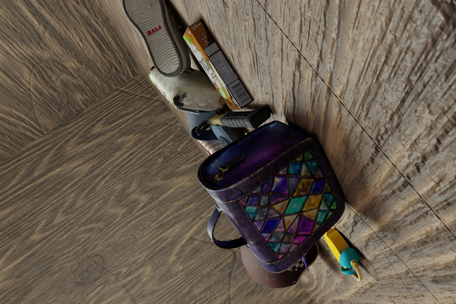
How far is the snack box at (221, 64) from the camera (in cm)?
80.4
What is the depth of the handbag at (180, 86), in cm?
99.5
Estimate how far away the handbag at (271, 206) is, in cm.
65.6
